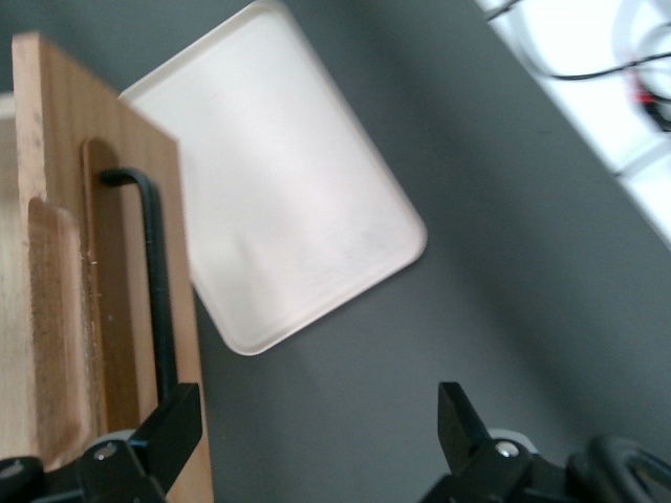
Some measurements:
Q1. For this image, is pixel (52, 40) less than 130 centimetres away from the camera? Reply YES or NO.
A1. YES.

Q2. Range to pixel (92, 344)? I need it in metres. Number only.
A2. 0.19

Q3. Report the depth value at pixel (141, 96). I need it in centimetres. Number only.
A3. 55

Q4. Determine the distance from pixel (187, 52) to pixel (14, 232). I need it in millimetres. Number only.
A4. 378

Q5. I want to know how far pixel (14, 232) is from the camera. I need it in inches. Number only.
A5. 10

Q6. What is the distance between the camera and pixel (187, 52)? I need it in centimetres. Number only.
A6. 54

